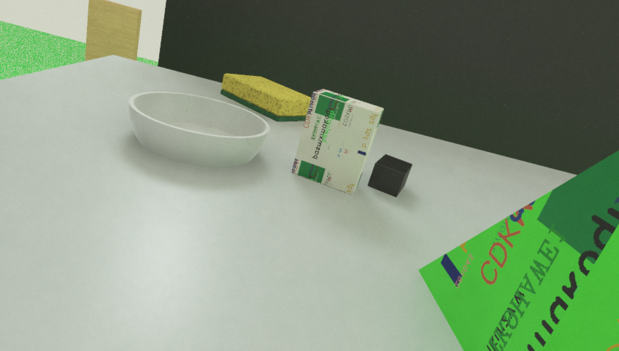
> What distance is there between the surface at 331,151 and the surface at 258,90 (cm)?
19.0
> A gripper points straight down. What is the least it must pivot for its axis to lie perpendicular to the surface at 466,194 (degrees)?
0
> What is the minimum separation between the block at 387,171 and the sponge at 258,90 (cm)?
13.8
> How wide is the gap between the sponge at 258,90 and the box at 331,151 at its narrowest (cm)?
12.2
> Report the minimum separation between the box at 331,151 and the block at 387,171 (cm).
0.8
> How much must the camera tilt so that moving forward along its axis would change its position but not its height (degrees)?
20
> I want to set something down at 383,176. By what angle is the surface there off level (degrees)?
90
